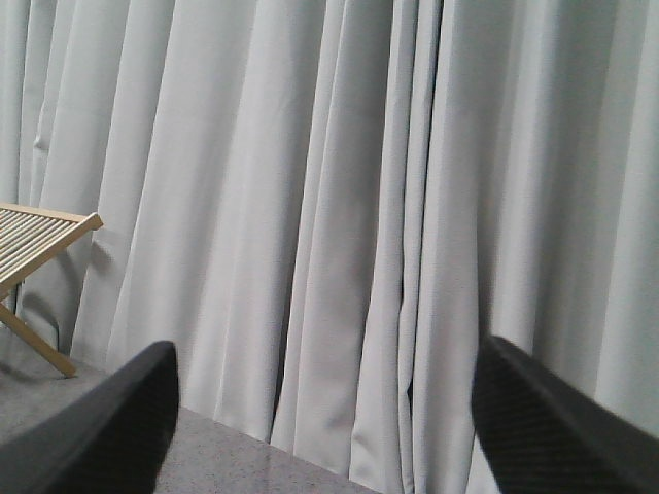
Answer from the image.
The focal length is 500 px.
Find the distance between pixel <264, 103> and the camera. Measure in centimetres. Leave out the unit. 72.0
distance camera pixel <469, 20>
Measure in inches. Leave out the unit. 22.2
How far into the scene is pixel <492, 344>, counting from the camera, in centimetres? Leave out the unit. 10.8
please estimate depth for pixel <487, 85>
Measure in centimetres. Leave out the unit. 57.4
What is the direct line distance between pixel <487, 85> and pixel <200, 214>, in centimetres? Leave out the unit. 47.8
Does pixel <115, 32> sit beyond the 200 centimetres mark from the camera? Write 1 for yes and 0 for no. 0
